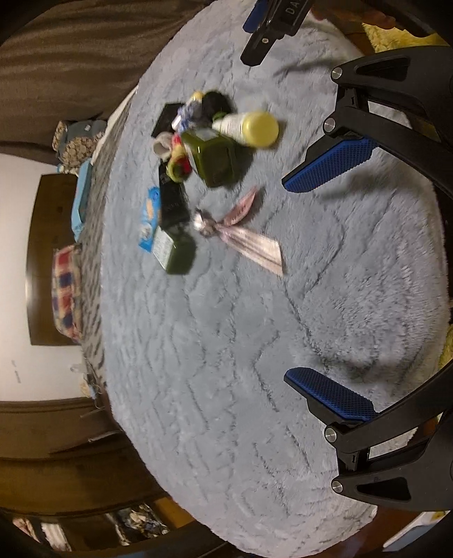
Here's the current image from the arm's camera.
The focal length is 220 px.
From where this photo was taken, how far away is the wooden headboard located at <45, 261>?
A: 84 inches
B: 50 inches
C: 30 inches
B
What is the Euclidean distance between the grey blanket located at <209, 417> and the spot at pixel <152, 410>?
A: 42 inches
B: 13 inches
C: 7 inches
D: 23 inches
C
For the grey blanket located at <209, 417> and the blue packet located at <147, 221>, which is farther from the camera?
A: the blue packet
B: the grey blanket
A
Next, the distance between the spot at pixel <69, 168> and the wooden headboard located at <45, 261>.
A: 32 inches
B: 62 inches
A
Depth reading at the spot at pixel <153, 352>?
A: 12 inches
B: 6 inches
A
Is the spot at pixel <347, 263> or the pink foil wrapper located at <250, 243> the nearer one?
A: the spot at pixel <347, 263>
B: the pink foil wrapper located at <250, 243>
A
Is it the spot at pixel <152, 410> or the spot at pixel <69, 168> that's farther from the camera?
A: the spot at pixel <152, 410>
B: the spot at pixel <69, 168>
B
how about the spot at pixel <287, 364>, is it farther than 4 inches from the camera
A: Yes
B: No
A
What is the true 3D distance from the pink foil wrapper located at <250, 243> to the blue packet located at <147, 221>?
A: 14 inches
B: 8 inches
B
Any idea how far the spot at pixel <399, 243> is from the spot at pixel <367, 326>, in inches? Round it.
2 inches
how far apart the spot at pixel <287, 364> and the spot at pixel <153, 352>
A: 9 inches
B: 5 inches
A
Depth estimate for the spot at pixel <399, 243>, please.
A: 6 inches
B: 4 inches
B
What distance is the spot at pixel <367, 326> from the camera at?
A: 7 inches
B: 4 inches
B
